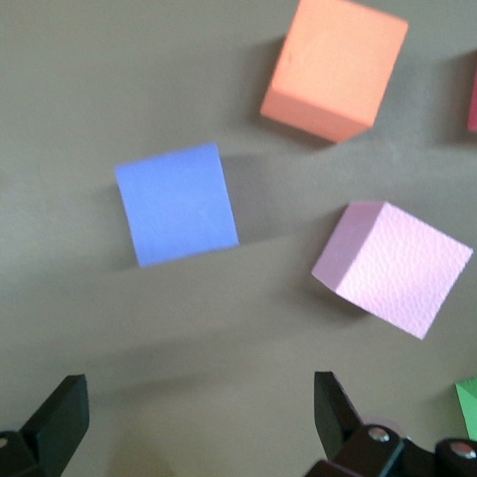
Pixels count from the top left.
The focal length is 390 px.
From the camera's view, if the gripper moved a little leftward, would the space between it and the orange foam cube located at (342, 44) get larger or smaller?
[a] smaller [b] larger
b
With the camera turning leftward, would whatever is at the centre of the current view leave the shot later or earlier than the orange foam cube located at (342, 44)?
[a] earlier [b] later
b
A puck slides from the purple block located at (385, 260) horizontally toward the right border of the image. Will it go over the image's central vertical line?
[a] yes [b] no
b
